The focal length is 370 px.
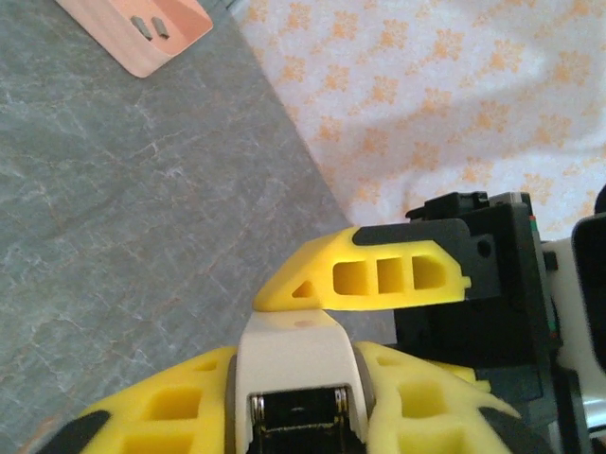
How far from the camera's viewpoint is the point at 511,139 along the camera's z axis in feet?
1.981

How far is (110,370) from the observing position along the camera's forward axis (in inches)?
8.79

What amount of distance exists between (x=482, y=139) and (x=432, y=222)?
1.931 feet

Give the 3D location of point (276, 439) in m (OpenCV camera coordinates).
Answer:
(-0.004, 0.037, 0.065)

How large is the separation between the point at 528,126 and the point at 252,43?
54.3 centimetres

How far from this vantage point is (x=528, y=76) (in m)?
0.577

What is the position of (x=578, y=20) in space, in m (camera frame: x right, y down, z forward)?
(0.406, -0.302, 0.538)

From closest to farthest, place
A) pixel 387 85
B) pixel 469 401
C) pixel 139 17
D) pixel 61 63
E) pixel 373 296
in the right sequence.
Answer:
1. pixel 469 401
2. pixel 373 296
3. pixel 61 63
4. pixel 139 17
5. pixel 387 85

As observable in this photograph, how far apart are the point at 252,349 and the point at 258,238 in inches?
13.61

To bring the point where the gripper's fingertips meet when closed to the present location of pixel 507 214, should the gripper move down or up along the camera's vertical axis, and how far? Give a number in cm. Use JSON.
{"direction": "up", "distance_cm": 3.9}

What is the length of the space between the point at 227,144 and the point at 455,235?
38.4 centimetres

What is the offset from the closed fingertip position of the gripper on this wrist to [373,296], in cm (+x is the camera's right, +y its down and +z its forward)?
(2.2, -1.4, 1.9)

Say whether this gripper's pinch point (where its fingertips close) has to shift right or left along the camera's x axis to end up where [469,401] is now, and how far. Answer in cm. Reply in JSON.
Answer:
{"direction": "right", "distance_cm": 2.8}

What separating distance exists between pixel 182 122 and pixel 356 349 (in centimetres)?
37.7

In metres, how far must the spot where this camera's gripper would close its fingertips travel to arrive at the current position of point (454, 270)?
0.057

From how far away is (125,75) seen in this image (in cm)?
36.7

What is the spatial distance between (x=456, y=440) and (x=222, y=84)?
54.4 centimetres

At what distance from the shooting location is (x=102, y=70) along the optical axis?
344mm

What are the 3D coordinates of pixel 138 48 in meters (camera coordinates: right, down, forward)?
(-0.153, -0.172, 0.354)

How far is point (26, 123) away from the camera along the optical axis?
0.842 feet

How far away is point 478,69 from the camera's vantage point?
603mm

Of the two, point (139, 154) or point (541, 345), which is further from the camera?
point (139, 154)

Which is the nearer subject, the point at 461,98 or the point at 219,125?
the point at 219,125

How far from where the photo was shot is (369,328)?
52.8 cm

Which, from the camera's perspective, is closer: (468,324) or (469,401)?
(469,401)

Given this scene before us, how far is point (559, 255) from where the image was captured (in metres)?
0.131

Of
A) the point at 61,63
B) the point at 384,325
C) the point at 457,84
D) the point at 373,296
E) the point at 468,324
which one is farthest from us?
the point at 457,84
